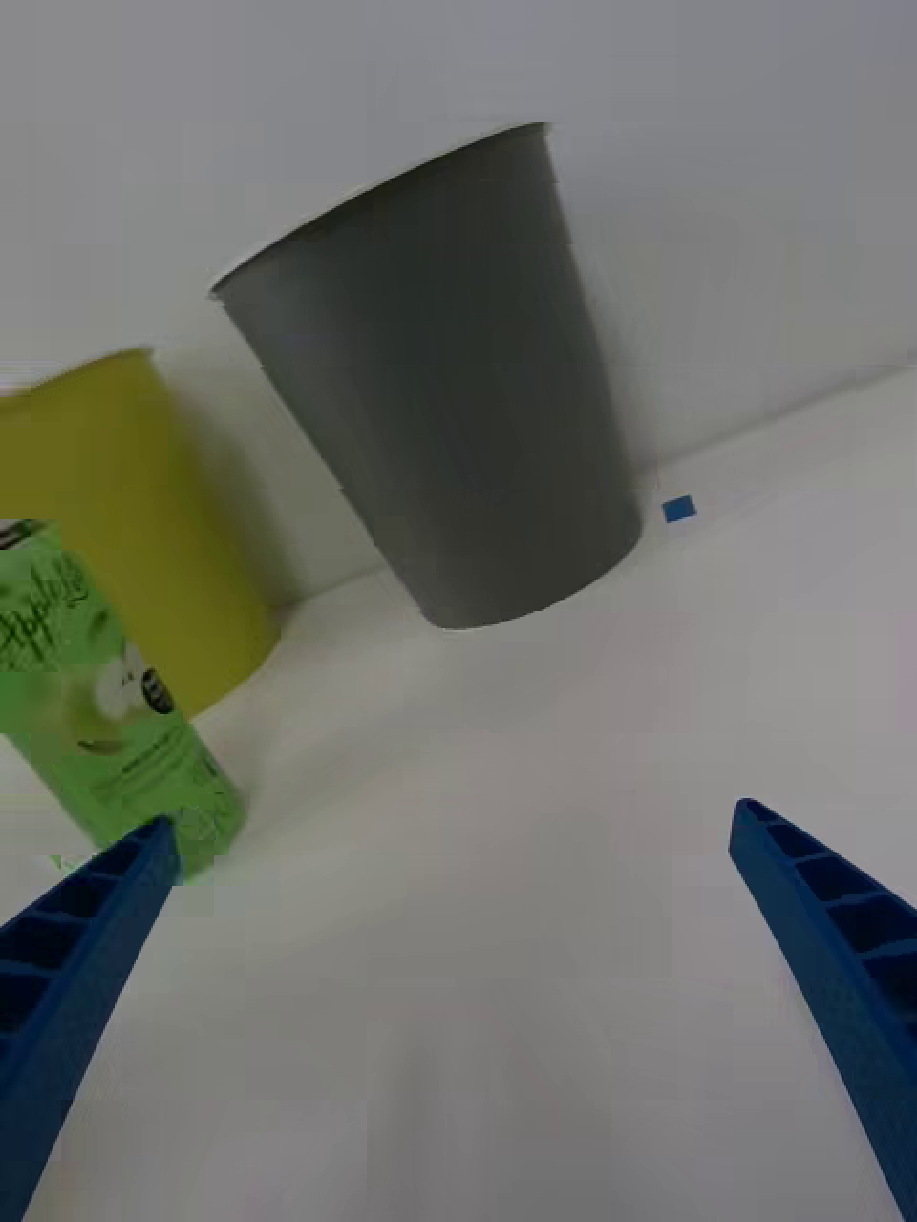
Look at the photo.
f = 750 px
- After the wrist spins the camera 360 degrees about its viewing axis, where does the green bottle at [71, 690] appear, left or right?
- left
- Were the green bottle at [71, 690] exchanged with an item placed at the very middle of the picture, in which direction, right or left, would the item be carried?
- left
